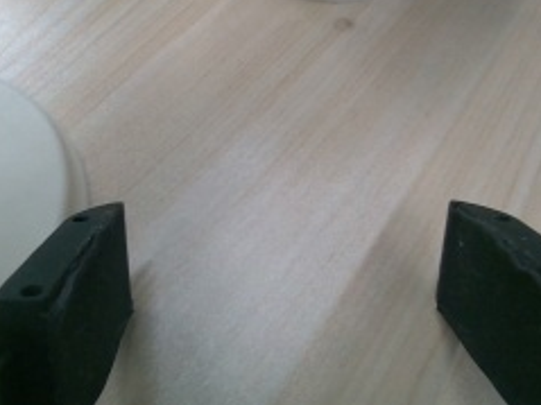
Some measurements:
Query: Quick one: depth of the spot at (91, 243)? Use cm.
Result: About 7.7 cm
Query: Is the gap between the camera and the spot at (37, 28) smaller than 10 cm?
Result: Nope
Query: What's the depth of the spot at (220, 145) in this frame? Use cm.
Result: About 13.1 cm
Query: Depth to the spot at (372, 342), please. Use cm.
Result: About 10.7 cm
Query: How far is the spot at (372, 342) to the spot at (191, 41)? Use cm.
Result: About 10.3 cm
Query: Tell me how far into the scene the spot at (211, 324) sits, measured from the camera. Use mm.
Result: About 107 mm
